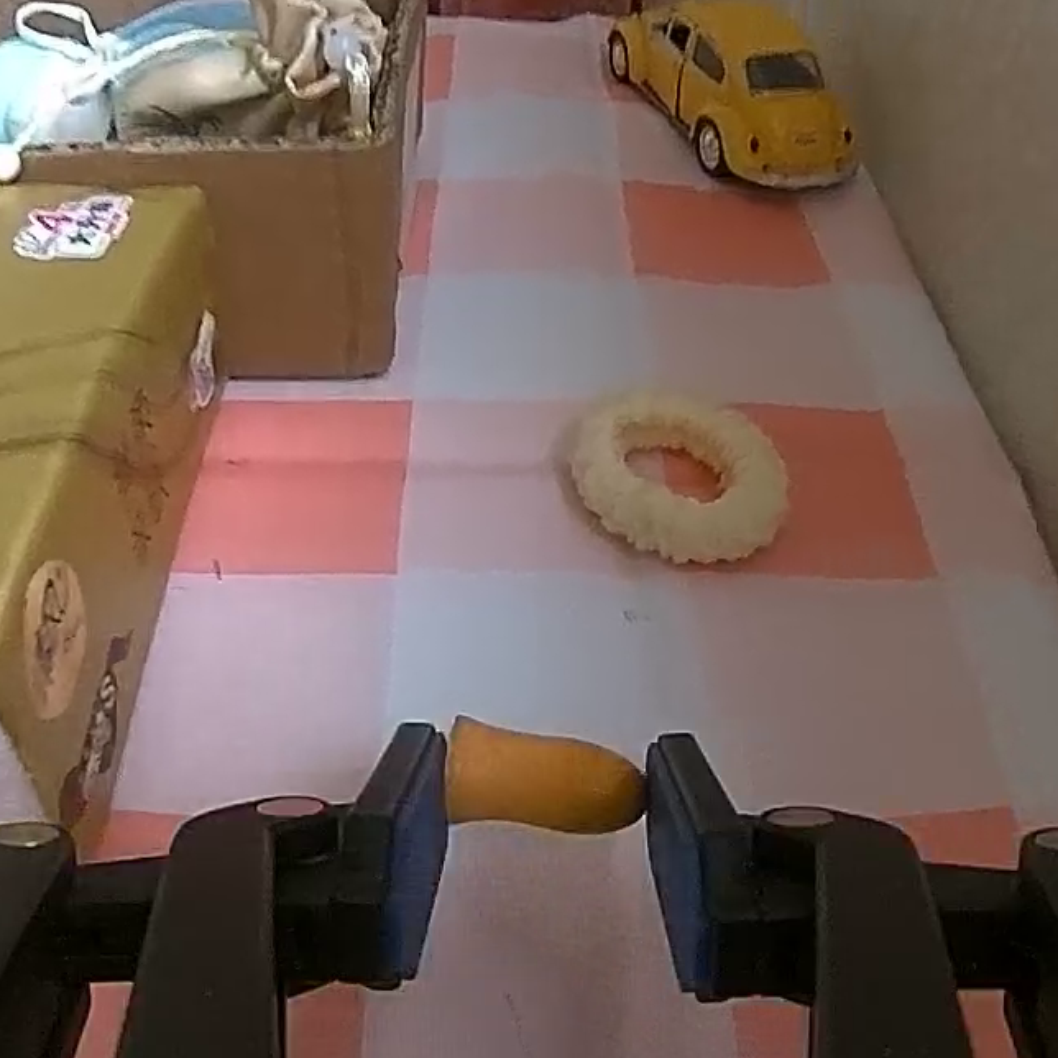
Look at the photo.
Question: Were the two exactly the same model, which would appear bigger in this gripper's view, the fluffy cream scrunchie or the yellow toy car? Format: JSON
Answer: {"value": "the fluffy cream scrunchie"}

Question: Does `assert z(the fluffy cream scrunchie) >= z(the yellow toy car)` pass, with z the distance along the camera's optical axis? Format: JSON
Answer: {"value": "no"}

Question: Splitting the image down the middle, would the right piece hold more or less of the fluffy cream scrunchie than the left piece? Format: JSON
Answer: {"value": "more"}

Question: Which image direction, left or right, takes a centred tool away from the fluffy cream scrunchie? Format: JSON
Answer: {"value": "left"}

